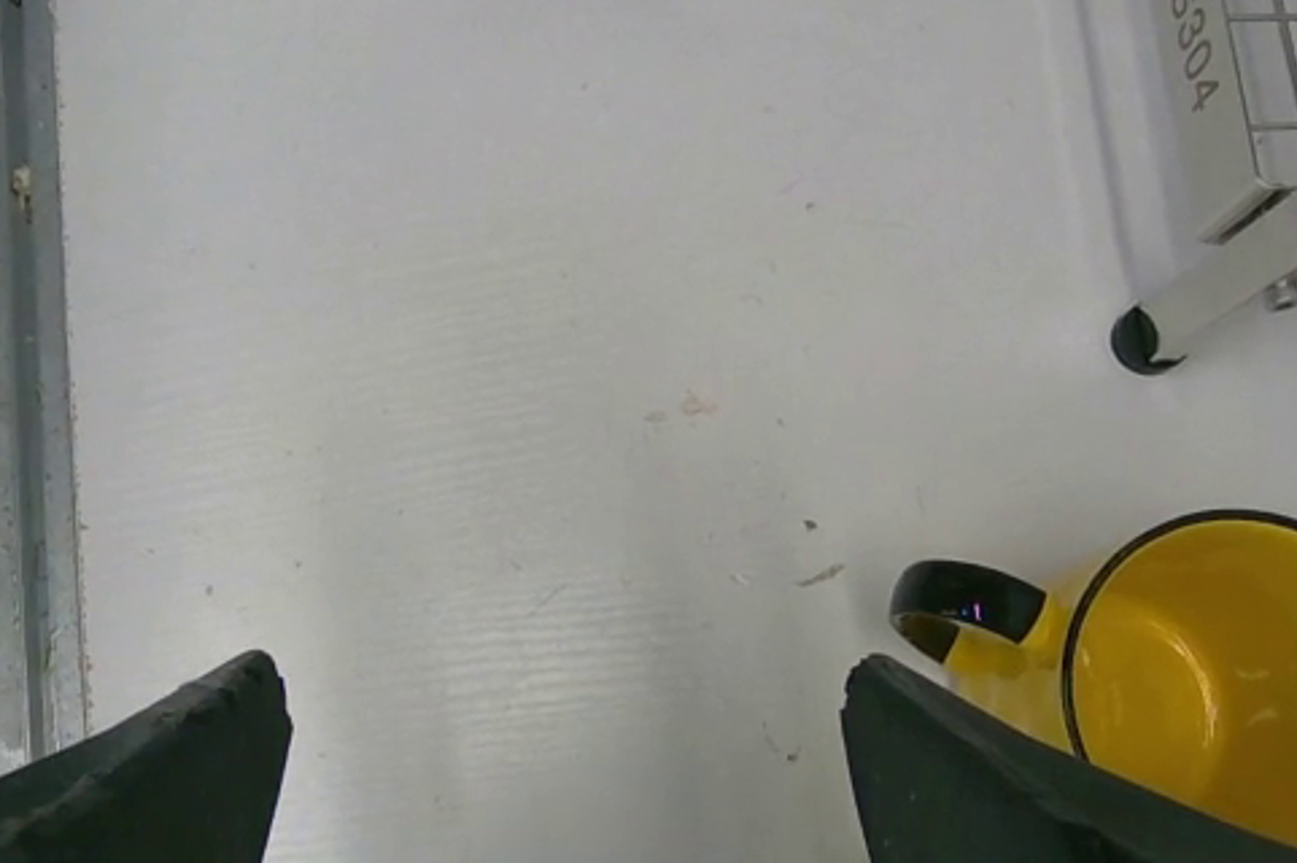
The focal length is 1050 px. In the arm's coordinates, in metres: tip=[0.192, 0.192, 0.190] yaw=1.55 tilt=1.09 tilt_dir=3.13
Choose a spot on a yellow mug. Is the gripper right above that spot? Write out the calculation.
Yellow mug: pixel (1233, 667)
Going straight down, the gripper lands at: (578, 731)
Gap right in the image: about 0.192 m
Gap up in the image: about 0.018 m
Image right, in the arm's axes = (cos(yaw), sin(yaw)) = (cos(1.55), sin(1.55)) = (0.021, 1.000)
Image up, in the arm's axes = (-sin(yaw), cos(yaw)) = (-1.000, 0.021)
Move = gap right * image right + gap up * image up = 0.192 * (0.021, 1.000) + 0.018 * (-1.000, 0.021) = (-0.014, 0.192) m
Target = tip + move = (0.192, 0.192) + (-0.014, 0.192) = (0.178, 0.384) m
Distance to move = sqrt((-0.014)^2 + 0.192^2) = 0.193 m
Lined up (within 0.02 m)? 0.193 >= 0.02, so no
